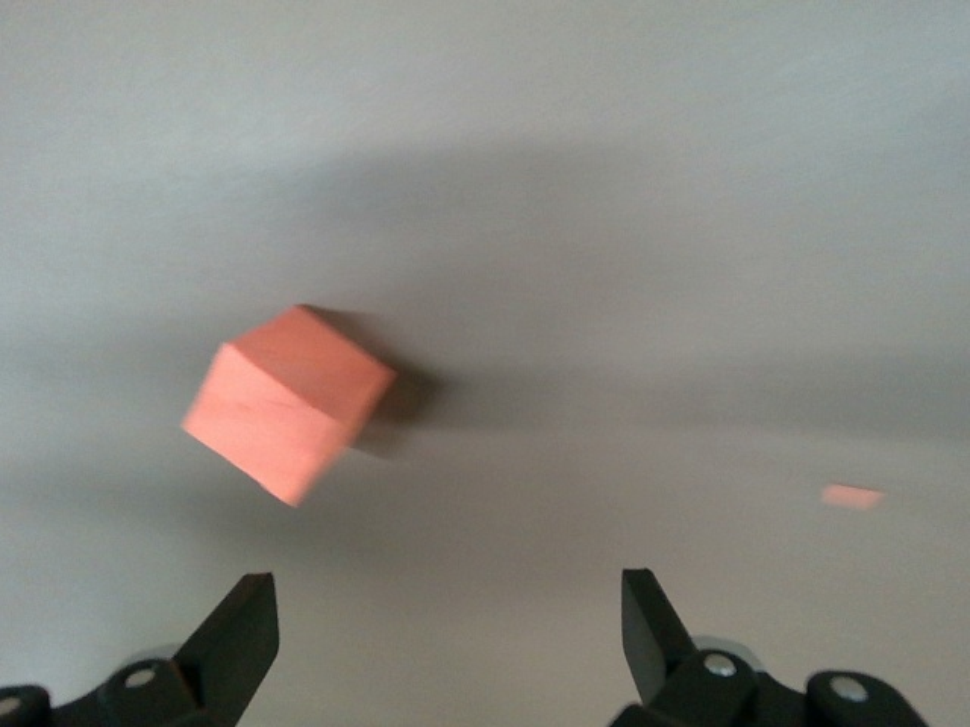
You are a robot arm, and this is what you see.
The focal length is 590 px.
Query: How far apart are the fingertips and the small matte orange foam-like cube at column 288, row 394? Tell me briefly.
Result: 0.136 meters away.
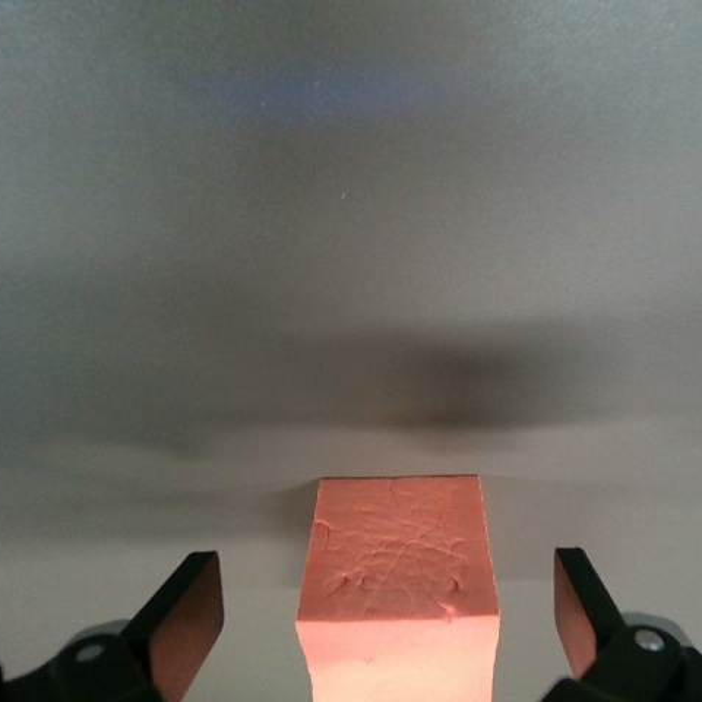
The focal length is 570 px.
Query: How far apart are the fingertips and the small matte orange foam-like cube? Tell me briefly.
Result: 0.025 meters away.
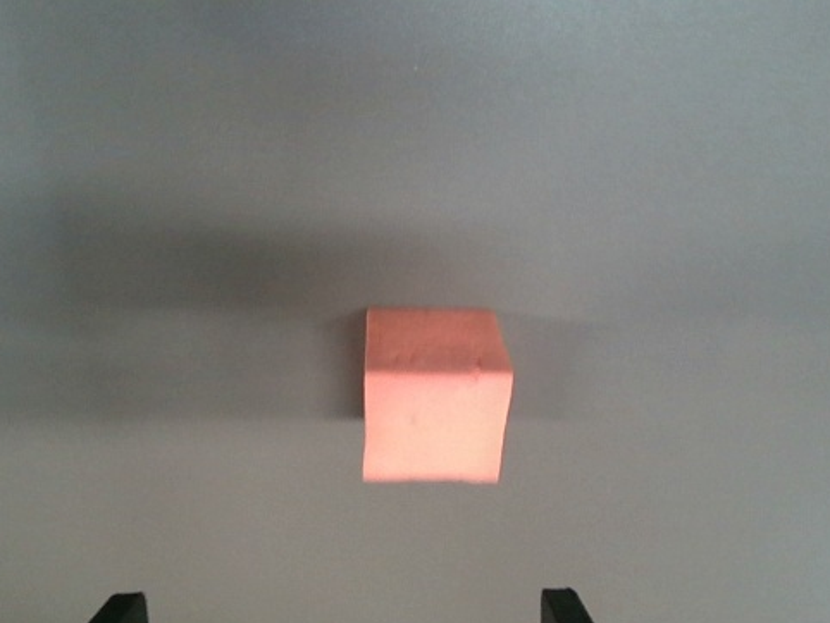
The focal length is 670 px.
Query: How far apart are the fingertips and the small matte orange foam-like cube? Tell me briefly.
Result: 0.131 meters away.
